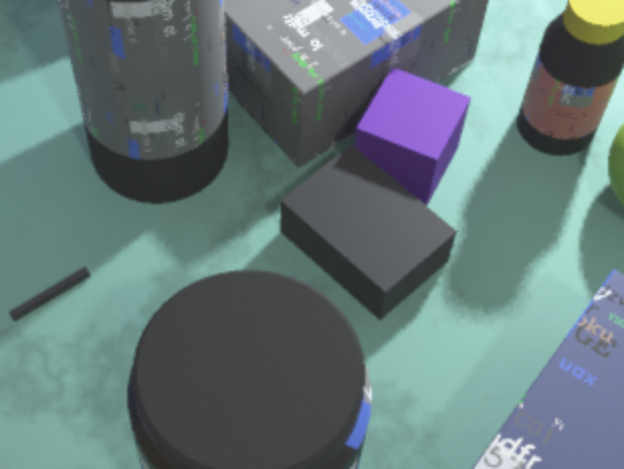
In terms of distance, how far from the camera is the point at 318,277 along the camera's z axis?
0.588 m

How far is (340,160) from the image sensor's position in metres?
0.591

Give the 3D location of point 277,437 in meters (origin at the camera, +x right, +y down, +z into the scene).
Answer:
(-0.011, 0.068, 0.382)

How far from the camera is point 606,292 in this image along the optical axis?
0.514 metres

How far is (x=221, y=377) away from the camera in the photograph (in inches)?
15.47

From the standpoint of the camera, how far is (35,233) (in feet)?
1.953

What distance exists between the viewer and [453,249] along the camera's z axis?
0.600m

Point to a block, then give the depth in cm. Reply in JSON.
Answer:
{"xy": [412, 132], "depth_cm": 58.5}

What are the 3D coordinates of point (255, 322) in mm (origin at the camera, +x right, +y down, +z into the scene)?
(-20, 31, 405)

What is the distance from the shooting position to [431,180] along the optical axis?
1.943 feet

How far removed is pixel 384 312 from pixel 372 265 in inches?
1.09

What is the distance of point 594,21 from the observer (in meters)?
0.559
